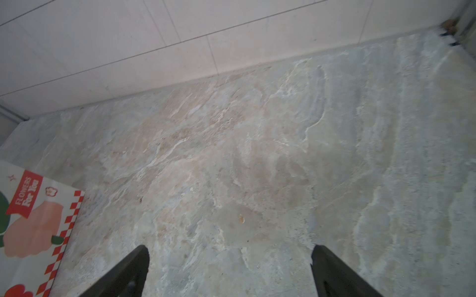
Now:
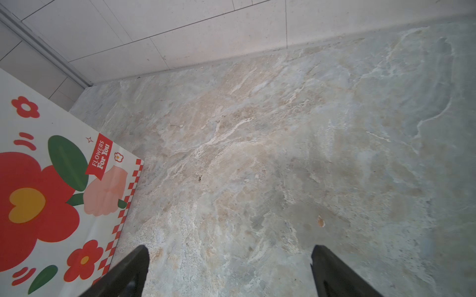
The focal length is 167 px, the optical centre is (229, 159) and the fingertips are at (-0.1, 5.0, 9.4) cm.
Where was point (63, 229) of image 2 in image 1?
out of view
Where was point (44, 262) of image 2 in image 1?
out of view
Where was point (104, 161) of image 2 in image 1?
[32, 198]
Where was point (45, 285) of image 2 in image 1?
out of view
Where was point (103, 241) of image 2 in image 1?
[32, 284]
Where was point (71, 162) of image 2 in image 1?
out of view
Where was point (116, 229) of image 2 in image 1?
[51, 268]
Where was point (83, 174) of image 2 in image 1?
[3, 214]
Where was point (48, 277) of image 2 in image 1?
out of view
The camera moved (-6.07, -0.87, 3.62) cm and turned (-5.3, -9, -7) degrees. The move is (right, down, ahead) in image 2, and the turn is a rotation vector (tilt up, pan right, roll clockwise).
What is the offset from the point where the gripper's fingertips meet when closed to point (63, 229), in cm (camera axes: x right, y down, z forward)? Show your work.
In image 1: out of view, so can't triangulate
Depth by eye ~ 20.1 cm
Right of the camera ~ -20.1 cm
Down from the camera ~ 7.9 cm
From the fingertips = (right, down, depth) - fingertips = (-20.1, 7.9, 20.1) - (-0.1, 5.0, 9.4) = (-20.0, 2.9, 10.7) cm
Would closing now pinch that exact spot? no
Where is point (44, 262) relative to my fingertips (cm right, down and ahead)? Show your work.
In image 1: out of view, so can't triangulate
Depth by eye ~ 18.5 cm
Right of the camera ~ -20.7 cm
Down from the camera ~ 10.8 cm
From the fingertips = (right, down, depth) - fingertips = (-20.7, 10.8, 18.5) - (-0.1, 5.0, 9.4) = (-20.6, 5.8, 9.1) cm
Would closing now pinch that exact spot? no
